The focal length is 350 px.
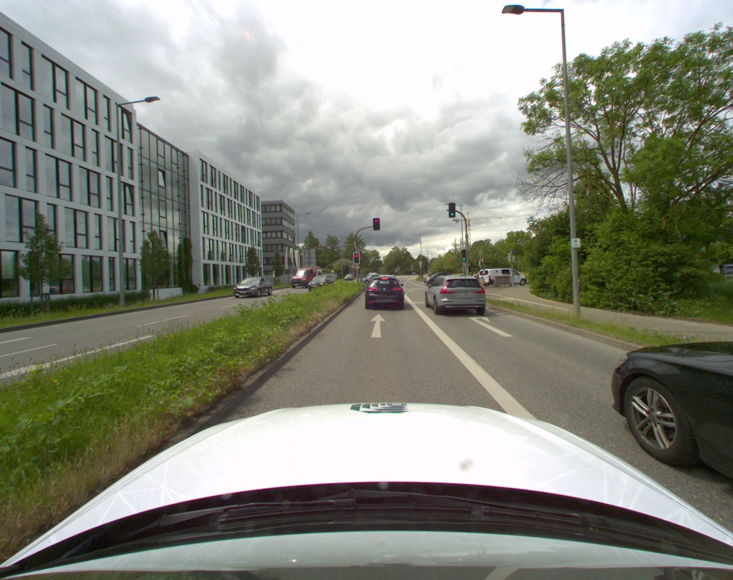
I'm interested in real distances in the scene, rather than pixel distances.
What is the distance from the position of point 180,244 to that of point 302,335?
138 feet

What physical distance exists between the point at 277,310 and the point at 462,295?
6332 millimetres

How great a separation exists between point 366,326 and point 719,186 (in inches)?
720

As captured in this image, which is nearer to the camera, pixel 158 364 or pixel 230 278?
pixel 158 364

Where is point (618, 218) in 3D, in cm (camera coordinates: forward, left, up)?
(1621, -1215, 339)

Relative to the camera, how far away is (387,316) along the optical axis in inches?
508

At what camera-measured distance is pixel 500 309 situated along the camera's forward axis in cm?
1389

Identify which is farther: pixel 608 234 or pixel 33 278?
pixel 33 278

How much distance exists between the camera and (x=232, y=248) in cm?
5657

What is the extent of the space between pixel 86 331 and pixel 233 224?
4899 centimetres

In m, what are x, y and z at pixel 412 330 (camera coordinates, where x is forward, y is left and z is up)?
(9.62, -1.31, -1.09)

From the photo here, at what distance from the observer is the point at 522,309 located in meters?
12.8

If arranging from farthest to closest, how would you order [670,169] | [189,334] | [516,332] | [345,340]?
[670,169], [516,332], [345,340], [189,334]

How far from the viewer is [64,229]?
2622 centimetres

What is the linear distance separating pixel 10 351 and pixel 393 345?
8.79m

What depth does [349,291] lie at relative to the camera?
66.2 ft

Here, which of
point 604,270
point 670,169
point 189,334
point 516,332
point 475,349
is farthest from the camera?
point 604,270

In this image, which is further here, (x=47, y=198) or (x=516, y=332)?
(x=47, y=198)

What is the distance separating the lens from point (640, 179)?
1390 cm

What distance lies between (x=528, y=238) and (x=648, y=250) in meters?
9.93

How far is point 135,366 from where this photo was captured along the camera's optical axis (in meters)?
4.46

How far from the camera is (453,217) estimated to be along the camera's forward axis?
2270 cm

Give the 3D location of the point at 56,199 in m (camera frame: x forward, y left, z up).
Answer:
(25.67, 22.76, 6.58)
